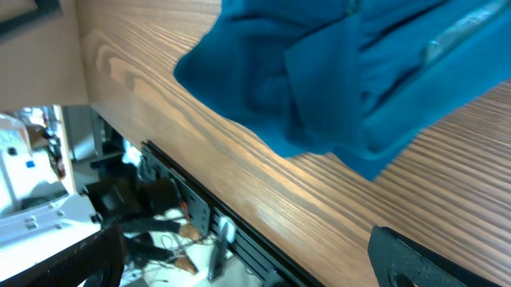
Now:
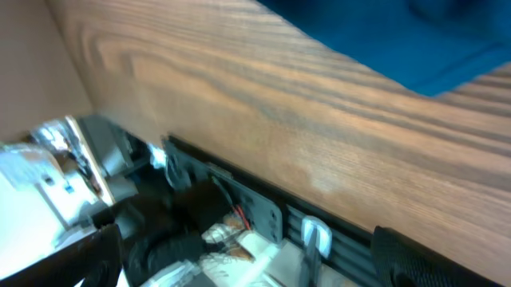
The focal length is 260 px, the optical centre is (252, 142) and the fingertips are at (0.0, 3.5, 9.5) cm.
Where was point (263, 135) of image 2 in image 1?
[210, 157]
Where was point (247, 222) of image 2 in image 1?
[188, 215]
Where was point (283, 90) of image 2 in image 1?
[224, 134]
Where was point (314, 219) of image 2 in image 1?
[228, 218]
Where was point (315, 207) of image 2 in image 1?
[230, 211]
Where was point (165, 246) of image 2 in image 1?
[129, 222]
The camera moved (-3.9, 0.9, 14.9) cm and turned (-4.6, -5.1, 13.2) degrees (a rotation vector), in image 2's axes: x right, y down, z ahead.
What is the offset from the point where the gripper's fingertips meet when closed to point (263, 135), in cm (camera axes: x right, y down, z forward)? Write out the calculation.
Match in image 1: (210, 157)
Lens distortion: small
Without the rotation = (210, 157) rotated by (4.6, 5.1, -13.2) degrees = (235, 143)
Shift in x = 235 - 263 = -28 px
Pixels from centre = 235 - 252 = -17 px
Depth = (focal length × move right - pixels from centre × move ahead) / shift = (260 × (-3.9) - (-17) × 14.9) / (-28) = (-1014 - (-253.3)) / (-28) = -760.7 / (-28) = 27.2 cm
Right of the camera = (x - centre x) × depth / focal length = (263 - 252) × 27.2 / 260 = 1.2 cm
Down from the camera = (y - centre y) × depth / focal length = (135 - 142) × 27.2 / 260 = -0.7 cm
From the fingertips = (right, down, depth) - fingertips = (1.2, -0.7, 27.2) - (0.0, 3.5, 9.5) = (1.2, -4.2, 17.7) cm
Is that point where the fingertips would close? no
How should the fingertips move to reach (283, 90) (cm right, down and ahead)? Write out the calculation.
Match in image 1: (224, 134)
Lens distortion: small
Without the rotation = (224, 134) rotated by (4.6, 5.1, -13.2) degrees = (244, 117)
Shift in x = 244 - 283 = -39 px
Pixels from centre = 244 - 252 = -8 px
Depth = (focal length × move right - pixels from centre × move ahead) / shift = (260 × (-3.9) - (-8) × 14.9) / (-39) = (-1014 - (-119.2)) / (-39) = -894.8 / (-39) = 22.9 cm
Right of the camera = (x - centre x) × depth / focal length = (283 - 252) × 22.9 / 260 = 2.7 cm
Down from the camera = (y - centre y) × depth / focal length = (90 - 142) × 22.9 / 260 = -4.6 cm
From the fingertips = (right, down, depth) - fingertips = (2.7, -4.6, 22.9) - (0.0, 3.5, 9.5) = (2.7, -8.1, 13.4) cm
Is that point where the fingertips would close? no
